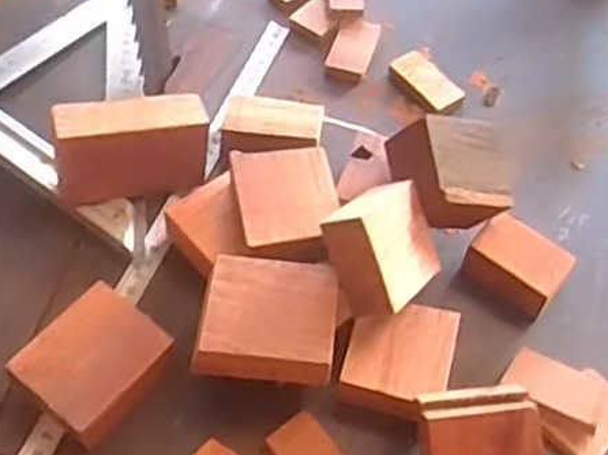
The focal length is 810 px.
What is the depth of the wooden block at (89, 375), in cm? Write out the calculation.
Opposite edges: (45, 410), (143, 312)
Real size: about 7.2 cm
Size in pixels = sqrt((143 - 45)^2 + (410 - 312)^2) = 139 px
Distance = focal length * real size / size in pixels = 810 * 7.2 / 139 = 42.0 cm
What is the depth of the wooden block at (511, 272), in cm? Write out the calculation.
Opposite edges: (474, 237), (558, 292)
Real size: about 6.0 cm
Size in pixels = sqrt((558 - 474)^2 + (292 - 237)^2) = 100 px
Distance = focal length * real size / size in pixels = 810 * 6.0 / 100 = 48.6 cm
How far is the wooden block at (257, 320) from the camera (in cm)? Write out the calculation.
Opposite edges: (200, 315), (336, 329)
Real size: about 6.9 cm
Size in pixels = sqrt((336 - 200)^2 + (329 - 315)^2) = 137 px
Distance = focal length * real size / size in pixels = 810 * 6.9 / 137 = 40.8 cm
